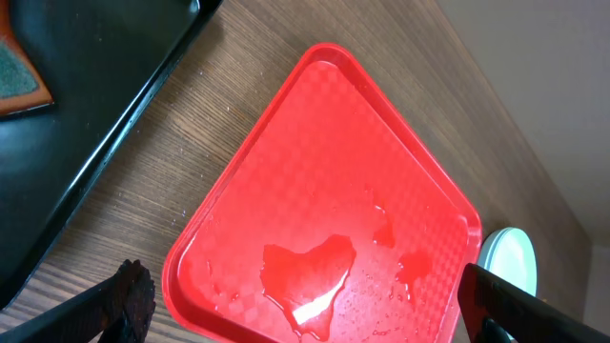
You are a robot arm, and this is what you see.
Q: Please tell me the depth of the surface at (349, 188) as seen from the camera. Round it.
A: 0.35 m from the camera.
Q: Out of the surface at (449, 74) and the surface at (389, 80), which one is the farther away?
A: The surface at (449, 74) lies farther out.
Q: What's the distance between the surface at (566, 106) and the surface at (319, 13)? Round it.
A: My estimate is 0.48 m.
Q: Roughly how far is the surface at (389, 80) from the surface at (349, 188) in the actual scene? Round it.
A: They're about 0.15 m apart.
